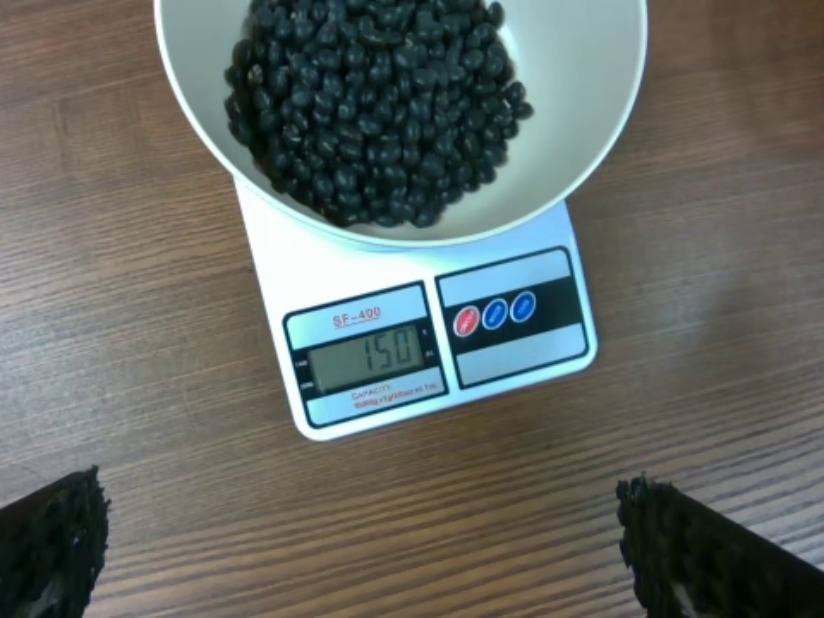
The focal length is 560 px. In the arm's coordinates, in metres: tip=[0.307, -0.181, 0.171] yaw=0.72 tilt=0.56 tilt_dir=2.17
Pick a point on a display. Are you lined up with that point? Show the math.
Display: at (354, 361)
Going straight down, the gripper lands at: (348, 418)
Error right in the image: about 0.002 m
Error up in the image: about 0.026 m
Image right, in the arm's axes = (cos(yaw), sin(yaw)) = (cos(0.72), sin(0.72)) = (0.752, 0.659)
Image up, in the arm's axes = (-sin(yaw), cos(yaw)) = (-0.659, 0.752)
Move = error right * image right + error up * image up = 0.002 * (0.752, 0.659) + 0.026 * (-0.659, 0.752) = (-0.016, 0.021) m
Target = tip + move = (0.307, -0.181) + (-0.016, 0.021) = (0.291, -0.160) m
Length of the move = sqrt((-0.016)^2 + 0.021^2) = 0.026 m
Lined up (within 0.02 m)? 0.026 >= 0.02, so no
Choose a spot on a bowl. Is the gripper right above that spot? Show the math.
Bowl: at (575, 40)
Going straight down, the gripper lands at: (348, 418)
Error right in the image: about 0.087 m
Error up in the image: about 0.157 m
Image right, in the arm's axes = (cos(yaw), sin(yaw)) = (cos(0.72), sin(0.72)) = (0.752, 0.659)
Image up, in the arm's axes = (-sin(yaw), cos(yaw)) = (-0.659, 0.752)
Move = error right * image right + error up * image up = 0.087 * (0.752, 0.659) + 0.157 * (-0.659, 0.752) = (-0.038, 0.175) m
Target = tip + move = (0.307, -0.181) + (-0.038, 0.175) = (0.269, -0.006) m
Length of the move = sqrt((-0.038)^2 + 0.175^2) = 0.179 m
Lined up (within 0.02 m)? 0.179 >= 0.02, so no
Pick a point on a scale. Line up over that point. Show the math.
Scale: at (416, 328)
Going straight down, the gripper lands at: (348, 418)
Error right in the image: about 0.031 m
Error up in the image: about 0.042 m
Image right, in the arm's axes = (cos(yaw), sin(yaw)) = (cos(0.72), sin(0.72)) = (0.752, 0.659)
Image up, in the arm's axes = (-sin(yaw), cos(yaw)) = (-0.659, 0.752)
Move = error right * image right + error up * image up = 0.031 * (0.752, 0.659) + 0.042 * (-0.659, 0.752) = (-0.004, 0.052) m
Target = tip + move = (0.307, -0.181) + (-0.004, 0.052) = (0.303, -0.129) m
Length of the move = sqrt((-0.004)^2 + 0.052^2) = 0.052 m
Lined up already (within 0.02 m)? 0.052 >= 0.02, so no
